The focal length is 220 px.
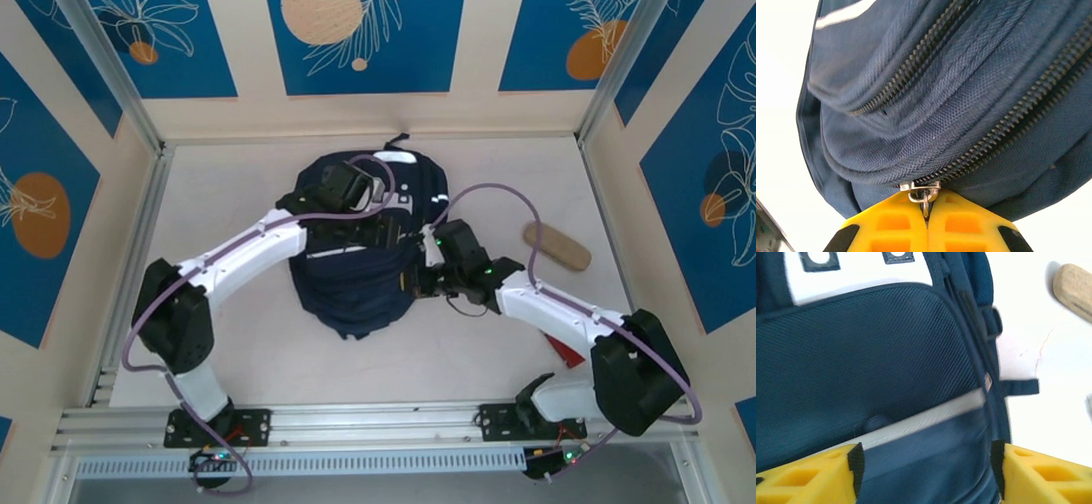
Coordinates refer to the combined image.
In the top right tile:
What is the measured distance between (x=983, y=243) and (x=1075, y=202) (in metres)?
0.12

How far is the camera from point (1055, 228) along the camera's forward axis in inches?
5.86

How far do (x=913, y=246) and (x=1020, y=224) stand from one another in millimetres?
137

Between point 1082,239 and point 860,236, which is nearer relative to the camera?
point 860,236

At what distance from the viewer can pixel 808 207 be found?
0.31 metres

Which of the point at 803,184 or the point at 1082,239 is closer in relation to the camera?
the point at 1082,239

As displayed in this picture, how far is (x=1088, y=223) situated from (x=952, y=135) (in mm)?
136

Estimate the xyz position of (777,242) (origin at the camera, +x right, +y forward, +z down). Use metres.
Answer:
(-0.231, 0.341, 0.183)

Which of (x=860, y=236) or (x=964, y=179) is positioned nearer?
(x=860, y=236)

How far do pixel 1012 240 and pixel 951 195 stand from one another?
3.1cm

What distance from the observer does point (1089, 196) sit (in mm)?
140

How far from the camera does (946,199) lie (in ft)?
0.27

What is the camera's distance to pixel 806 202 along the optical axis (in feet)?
1.01

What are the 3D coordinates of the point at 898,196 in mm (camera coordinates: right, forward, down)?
(-10, 84, 27)

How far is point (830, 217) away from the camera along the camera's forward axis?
27.9cm

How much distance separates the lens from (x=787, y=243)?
1.084 feet

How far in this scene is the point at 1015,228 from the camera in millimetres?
62
